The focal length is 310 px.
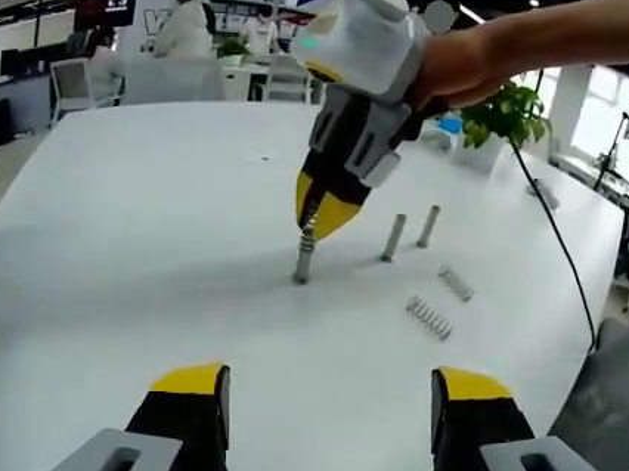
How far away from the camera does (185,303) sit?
255mm

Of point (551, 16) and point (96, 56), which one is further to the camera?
point (96, 56)

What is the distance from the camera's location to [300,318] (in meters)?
0.267

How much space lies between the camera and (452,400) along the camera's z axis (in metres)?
0.081

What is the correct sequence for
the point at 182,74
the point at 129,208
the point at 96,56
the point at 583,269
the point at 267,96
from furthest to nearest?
the point at 267,96 > the point at 96,56 > the point at 182,74 > the point at 583,269 > the point at 129,208

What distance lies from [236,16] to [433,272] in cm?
568.8

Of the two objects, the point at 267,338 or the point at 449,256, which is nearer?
the point at 267,338

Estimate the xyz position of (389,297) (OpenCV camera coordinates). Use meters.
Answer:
(0.076, 0.064, 0.309)

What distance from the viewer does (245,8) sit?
428.6cm

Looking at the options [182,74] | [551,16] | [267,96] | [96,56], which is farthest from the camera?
[267,96]

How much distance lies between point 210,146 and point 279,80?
2642 millimetres

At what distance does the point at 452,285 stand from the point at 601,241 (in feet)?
2.205

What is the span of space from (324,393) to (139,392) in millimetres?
134

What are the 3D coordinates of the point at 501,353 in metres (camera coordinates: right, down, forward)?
(0.183, 0.120, 0.254)

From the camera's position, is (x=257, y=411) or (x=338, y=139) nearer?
(x=257, y=411)

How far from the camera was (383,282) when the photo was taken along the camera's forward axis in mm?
326

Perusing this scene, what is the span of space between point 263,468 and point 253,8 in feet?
19.534

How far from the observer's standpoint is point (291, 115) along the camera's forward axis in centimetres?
96.2

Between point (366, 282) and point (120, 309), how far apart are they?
24.3 cm

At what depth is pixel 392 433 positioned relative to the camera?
18.3 cm

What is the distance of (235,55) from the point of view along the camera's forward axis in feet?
10.176

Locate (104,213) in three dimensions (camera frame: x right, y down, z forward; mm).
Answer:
(-276, -27, 341)

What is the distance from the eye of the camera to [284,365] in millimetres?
223
